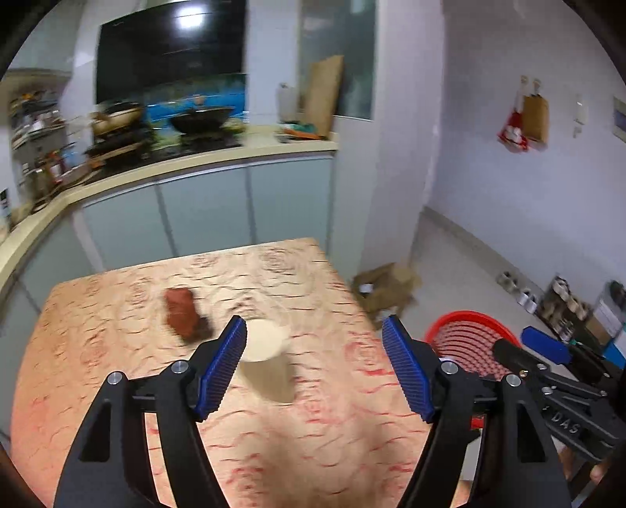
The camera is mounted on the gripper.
<question>How far is the white paper cup at pixel (265, 359) from the bin at pixel (470, 340)?</question>
<answer>37.1 centimetres</answer>
<question>In terms of distance from the camera, by what margin does the kitchen counter at pixel (165, 166) exceed the crumpled brown-red wrapper at pixel (184, 316)?</question>
<answer>47.9 centimetres</answer>
<question>How far does the white paper cup at pixel (265, 359) lie from the point of view of this shot?</question>
<answer>18.2 centimetres</answer>
<question>Depth reading at the bin at pixel (470, 340)?</question>
<answer>35.1 centimetres</answer>
